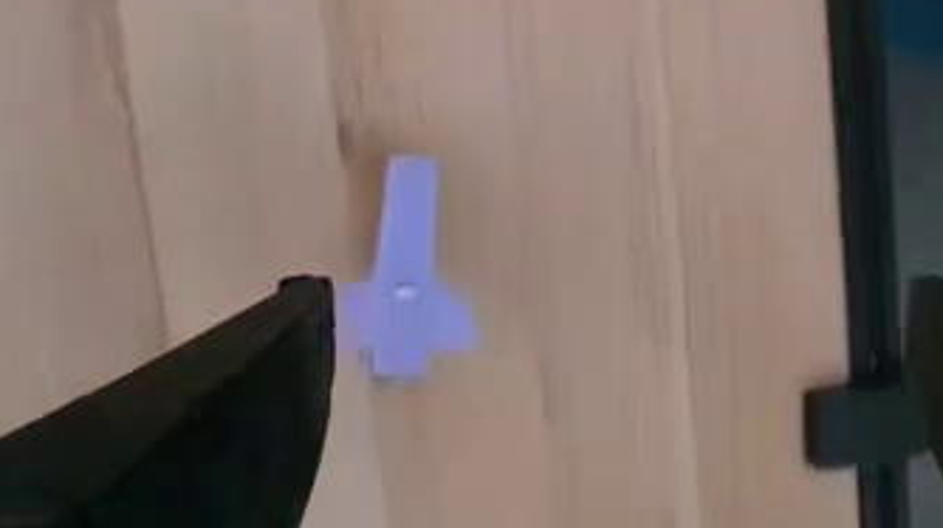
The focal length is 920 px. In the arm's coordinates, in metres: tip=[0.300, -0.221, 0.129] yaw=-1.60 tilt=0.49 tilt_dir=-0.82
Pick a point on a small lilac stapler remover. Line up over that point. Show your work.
Small lilac stapler remover: at (399, 286)
Where the gripper would land: (422, 245)
Offset right in the picture ≈ -0.007 m
Offset up in the picture ≈ -0.009 m
Picture right, in the arm's axes = (cos(yaw), sin(yaw)) = (cos(-1.60), sin(-1.60)) = (-0.029, -1.000)
Picture up, in the arm's axes = (-sin(yaw), cos(yaw)) = (1.000, -0.029)
Move = offset right × picture right + offset up × picture up = -0.007 × (-0.029, -1.000) + (-0.009) × (1.000, -0.029) = (-0.009, 0.007) m
New position = tip + move = (0.300, -0.221) + (-0.009, 0.007) = (0.291, -0.214) m
Length of the move = √((-0.009)² + 0.007²) = 0.011 m
Already lined up (within 0.02 m)? 0.011 < 0.02, so yes
